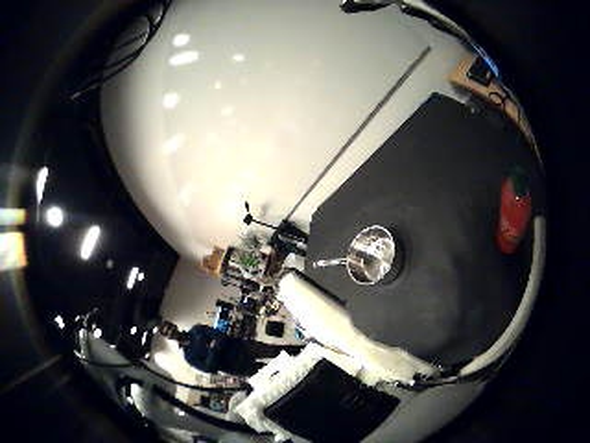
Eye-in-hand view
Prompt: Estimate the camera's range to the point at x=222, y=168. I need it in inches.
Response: 42.7

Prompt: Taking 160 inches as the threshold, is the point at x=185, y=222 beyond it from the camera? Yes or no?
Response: no

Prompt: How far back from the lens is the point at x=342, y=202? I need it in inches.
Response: 33.5

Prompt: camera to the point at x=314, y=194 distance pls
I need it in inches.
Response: 43.4

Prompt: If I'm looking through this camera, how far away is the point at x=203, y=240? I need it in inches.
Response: 101.5

